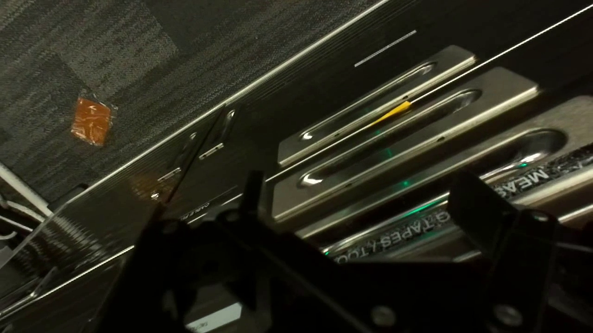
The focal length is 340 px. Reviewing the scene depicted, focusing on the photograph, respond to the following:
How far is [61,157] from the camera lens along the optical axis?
45.39 inches

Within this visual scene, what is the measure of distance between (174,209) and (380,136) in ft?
0.927

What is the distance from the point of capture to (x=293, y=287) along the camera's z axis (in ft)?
0.273

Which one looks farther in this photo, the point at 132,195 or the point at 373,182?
the point at 132,195

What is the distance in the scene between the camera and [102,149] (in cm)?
114.0

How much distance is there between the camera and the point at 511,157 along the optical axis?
0.180m

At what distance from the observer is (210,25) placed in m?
0.941

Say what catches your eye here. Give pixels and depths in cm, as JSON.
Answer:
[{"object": "orange packet", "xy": [92, 120], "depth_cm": 108.8}, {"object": "silvery pull strip", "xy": [419, 210], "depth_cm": 18.3}, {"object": "carpet", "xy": [121, 41], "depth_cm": 96.5}]

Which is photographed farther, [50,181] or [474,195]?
[50,181]

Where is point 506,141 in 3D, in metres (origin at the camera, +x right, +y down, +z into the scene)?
(0.114, -0.014, 0.187)

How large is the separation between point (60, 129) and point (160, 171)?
0.693m

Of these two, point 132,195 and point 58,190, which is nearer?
point 132,195

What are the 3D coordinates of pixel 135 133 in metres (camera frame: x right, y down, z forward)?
(-0.531, -0.113, 1.111)

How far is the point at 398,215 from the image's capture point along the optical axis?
189 millimetres

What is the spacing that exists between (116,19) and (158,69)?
163mm

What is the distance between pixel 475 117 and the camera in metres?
0.226

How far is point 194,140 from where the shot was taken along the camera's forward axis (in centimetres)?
71.5

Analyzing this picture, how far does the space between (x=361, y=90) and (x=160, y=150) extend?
2.015 feet
